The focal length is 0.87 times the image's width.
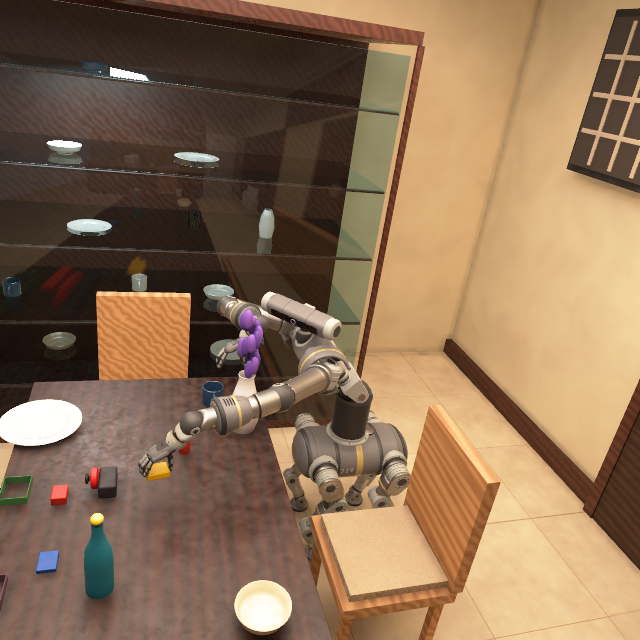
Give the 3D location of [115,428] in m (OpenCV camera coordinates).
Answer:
(-0.765, 0.406, 2.102)

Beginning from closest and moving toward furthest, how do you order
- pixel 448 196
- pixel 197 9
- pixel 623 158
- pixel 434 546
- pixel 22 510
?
pixel 22 510
pixel 434 546
pixel 197 9
pixel 623 158
pixel 448 196

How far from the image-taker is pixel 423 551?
2.150 m

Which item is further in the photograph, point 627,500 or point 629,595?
point 627,500

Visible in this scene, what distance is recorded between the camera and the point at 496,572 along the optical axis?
2.700 metres

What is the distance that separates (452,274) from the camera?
14.607ft

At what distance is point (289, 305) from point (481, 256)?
2.557 metres

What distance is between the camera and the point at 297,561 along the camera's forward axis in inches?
65.57

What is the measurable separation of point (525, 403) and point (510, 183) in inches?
60.75

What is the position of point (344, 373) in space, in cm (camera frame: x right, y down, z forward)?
(10.4, 22.7, 238.5)

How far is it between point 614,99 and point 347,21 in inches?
57.77

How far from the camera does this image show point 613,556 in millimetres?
2898

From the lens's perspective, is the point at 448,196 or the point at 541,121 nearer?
the point at 541,121

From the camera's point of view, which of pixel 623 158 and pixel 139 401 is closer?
pixel 139 401

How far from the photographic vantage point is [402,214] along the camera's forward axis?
13.457 feet

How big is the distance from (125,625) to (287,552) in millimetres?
484

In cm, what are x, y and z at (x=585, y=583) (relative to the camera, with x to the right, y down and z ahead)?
(128.2, 127.3, 271.3)

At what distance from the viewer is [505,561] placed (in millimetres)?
2769

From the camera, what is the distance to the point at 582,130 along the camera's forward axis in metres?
3.135

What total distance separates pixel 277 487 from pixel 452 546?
0.671m

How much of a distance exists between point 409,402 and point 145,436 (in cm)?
228.4

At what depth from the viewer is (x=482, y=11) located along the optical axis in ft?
11.847

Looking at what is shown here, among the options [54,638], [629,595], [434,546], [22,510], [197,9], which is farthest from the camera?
[629,595]
